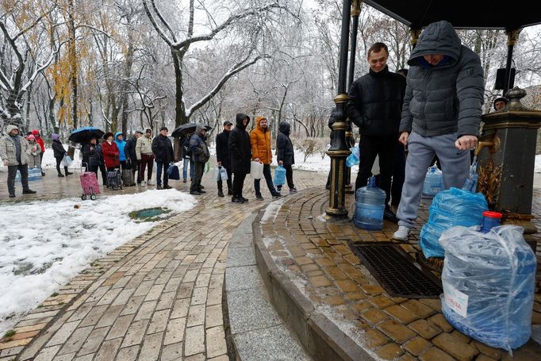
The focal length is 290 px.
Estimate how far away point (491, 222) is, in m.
1.698
